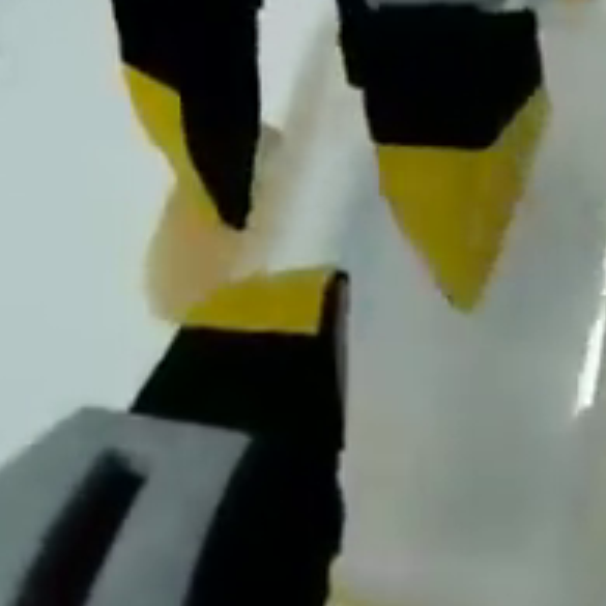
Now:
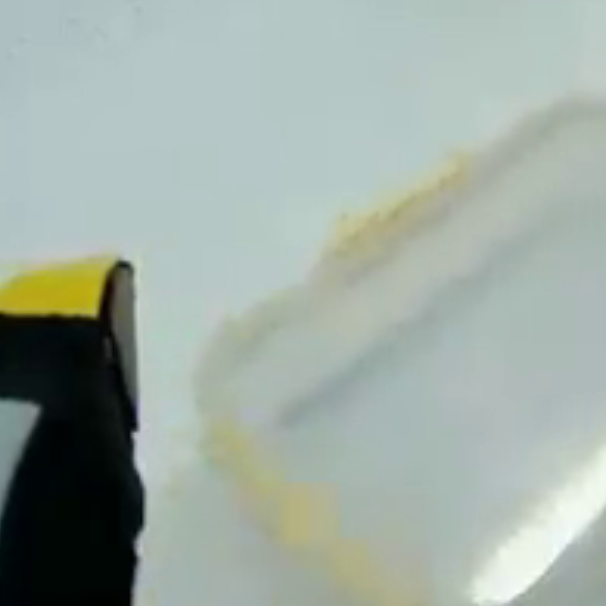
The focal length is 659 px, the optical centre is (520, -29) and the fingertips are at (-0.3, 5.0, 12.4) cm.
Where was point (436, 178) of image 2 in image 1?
[274, 154]
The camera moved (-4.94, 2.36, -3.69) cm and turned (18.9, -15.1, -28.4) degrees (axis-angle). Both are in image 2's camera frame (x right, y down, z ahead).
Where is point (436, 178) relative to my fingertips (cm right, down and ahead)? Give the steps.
Same point in image 1: (274, 154)
Lens distortion: too large to triangulate
Depth by eye ~ 28.2 cm
Right of the camera ~ -3.8 cm
Down from the camera ~ 9.3 cm
From the fingertips = (right, down, depth) - fingertips = (-3.8, 9.3, 28.2) - (-0.3, 5.0, 12.4) = (-3.5, 4.3, 15.8) cm
If I closed now, would that point be between the fingertips? no
